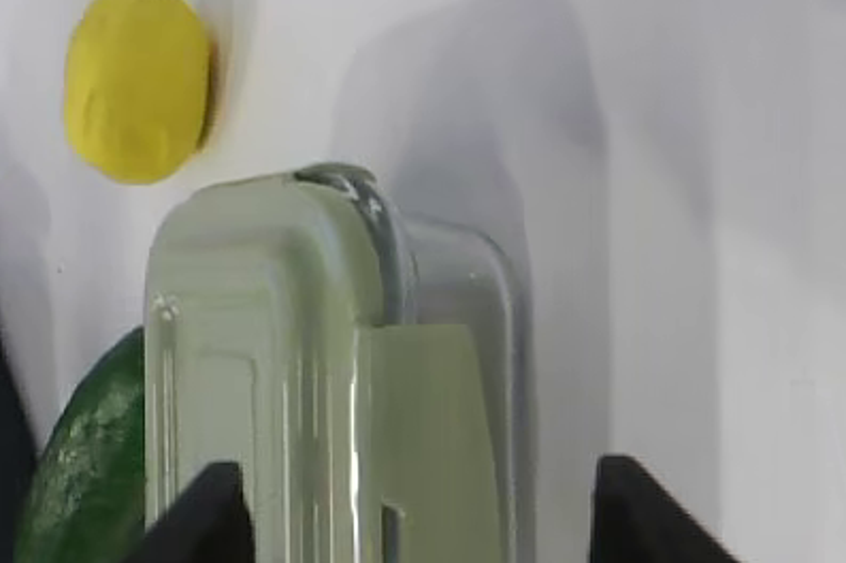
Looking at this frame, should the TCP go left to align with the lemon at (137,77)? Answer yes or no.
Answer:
Yes
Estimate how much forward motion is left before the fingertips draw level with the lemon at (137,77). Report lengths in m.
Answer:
0.232
